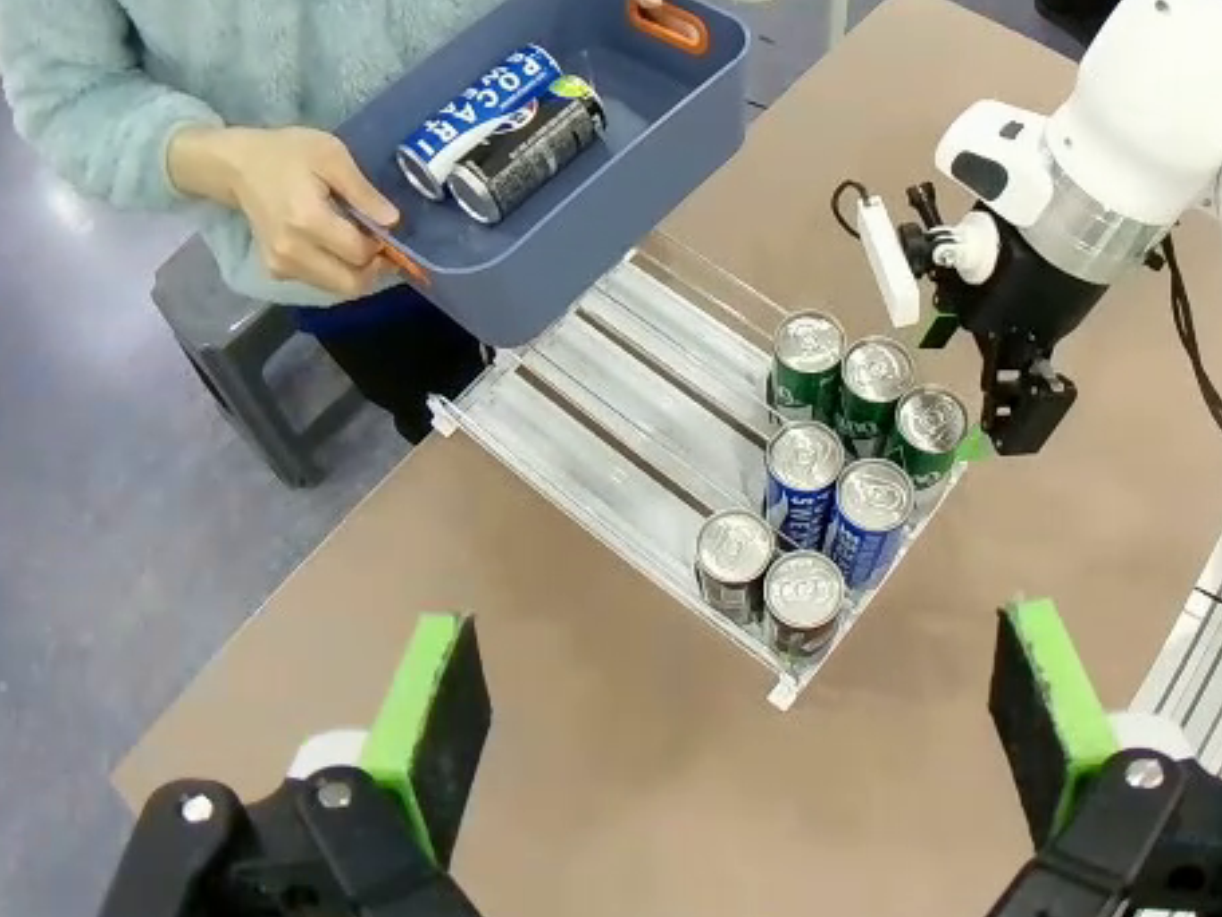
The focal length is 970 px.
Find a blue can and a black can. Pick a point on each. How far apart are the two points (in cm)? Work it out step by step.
Blue can: at (454, 130), depth ≈ 65.4 cm
Black can: at (537, 140), depth ≈ 64.7 cm
Gap across the image ≈ 6.4 cm
Depth gap = 65.4 - 64.7 = 0.7 cm
Total distance = √(gap across the image² + depth gap²) = √(6.4² + 0.7²) = 6.4 cm
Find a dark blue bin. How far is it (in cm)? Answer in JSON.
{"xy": [507, 277], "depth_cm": 57.3}
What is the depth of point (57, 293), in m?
1.964
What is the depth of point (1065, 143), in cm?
46.2
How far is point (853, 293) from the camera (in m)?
0.873
